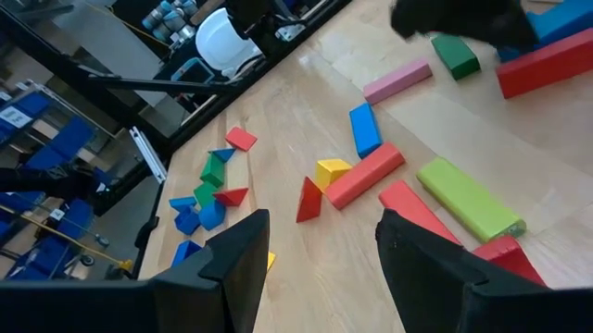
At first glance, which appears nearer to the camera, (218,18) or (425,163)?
(425,163)

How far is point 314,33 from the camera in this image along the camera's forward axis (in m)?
0.680

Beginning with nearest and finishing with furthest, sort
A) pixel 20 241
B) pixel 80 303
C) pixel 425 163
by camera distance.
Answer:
pixel 80 303, pixel 425 163, pixel 20 241

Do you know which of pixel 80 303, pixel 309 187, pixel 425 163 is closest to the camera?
pixel 80 303

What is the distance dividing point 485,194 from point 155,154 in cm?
69.8

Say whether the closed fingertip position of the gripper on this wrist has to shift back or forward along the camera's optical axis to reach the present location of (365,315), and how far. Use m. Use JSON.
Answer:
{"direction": "forward", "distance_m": 0.095}

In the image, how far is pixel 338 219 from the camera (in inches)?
10.89

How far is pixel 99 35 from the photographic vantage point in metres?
3.982

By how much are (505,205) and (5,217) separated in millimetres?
3561

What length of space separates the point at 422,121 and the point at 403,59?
0.428 feet

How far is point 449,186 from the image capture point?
21.2cm

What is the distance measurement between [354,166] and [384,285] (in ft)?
0.379

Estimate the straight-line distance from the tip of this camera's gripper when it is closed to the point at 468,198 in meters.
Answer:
0.137

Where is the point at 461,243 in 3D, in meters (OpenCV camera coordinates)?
(0.106, 0.048, 0.194)

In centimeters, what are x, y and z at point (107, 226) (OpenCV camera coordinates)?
(-197.2, 59.0, 308.6)

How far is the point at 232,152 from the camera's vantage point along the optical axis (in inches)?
20.78

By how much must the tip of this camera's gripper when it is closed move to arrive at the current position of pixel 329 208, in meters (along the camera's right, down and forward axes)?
(0.020, 0.020, 0.184)

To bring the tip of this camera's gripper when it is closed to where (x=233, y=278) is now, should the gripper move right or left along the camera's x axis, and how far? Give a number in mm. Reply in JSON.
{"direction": "left", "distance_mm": 24}

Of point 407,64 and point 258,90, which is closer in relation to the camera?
point 407,64

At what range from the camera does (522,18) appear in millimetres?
198

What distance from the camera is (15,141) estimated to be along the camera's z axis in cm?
322.9

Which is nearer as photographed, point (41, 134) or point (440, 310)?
point (440, 310)

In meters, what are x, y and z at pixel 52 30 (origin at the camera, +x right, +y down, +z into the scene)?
(-3.206, -1.808, 3.878)

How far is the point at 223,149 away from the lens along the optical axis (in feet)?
1.720

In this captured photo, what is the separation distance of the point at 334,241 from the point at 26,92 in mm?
4651

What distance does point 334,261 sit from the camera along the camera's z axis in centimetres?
24.9

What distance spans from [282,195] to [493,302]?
1.007 ft
